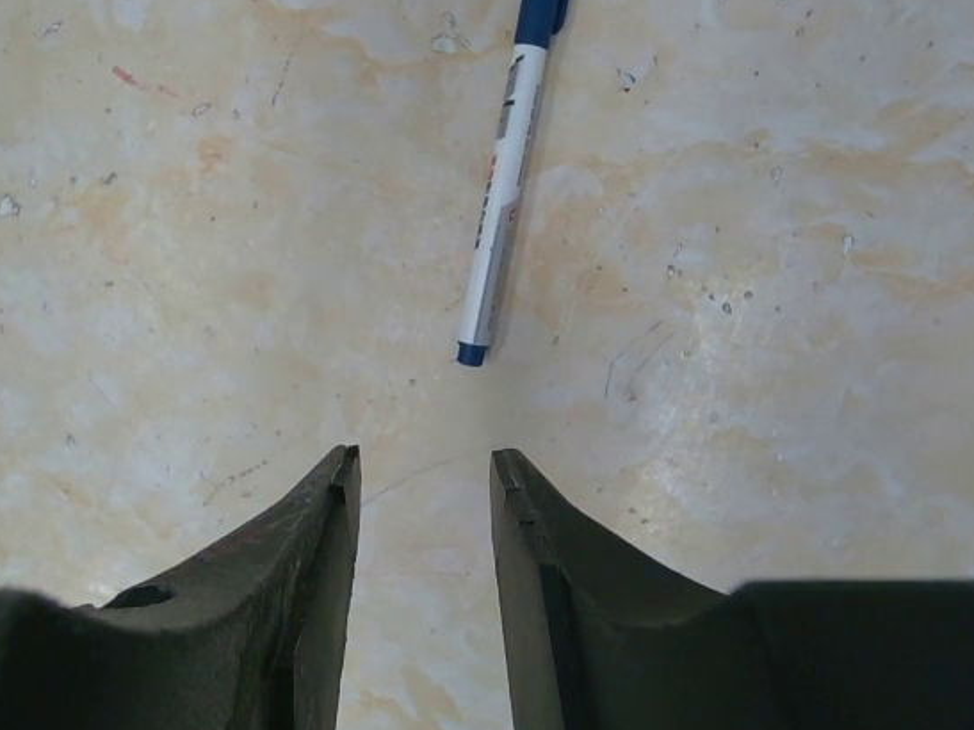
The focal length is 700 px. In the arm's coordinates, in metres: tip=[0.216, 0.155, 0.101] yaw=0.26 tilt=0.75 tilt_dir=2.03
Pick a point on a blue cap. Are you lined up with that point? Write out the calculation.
Blue cap: pixel (470, 355)
Where the gripper would land if it went straight down: (477, 379)
Error right in the picture ≈ -0.002 m
Error up in the picture ≈ 0.010 m
Picture right, in the arm's axes = (cos(yaw), sin(yaw)) = (cos(0.26), sin(0.26)) = (0.966, 0.257)
Picture up, in the arm's axes = (-sin(yaw), cos(yaw)) = (-0.257, 0.966)
Move = error right × picture right + error up × picture up = -0.002 × (0.966, 0.257) + 0.010 × (-0.257, 0.966) = (-0.005, 0.009) m
Goal = tip + move = (0.216, 0.155) + (-0.005, 0.009) = (0.211, 0.164) m
Length of the move = √((-0.005)² + 0.009²) = 0.010 m
Lined up (within 0.02 m)? 0.010 < 0.02, so yes
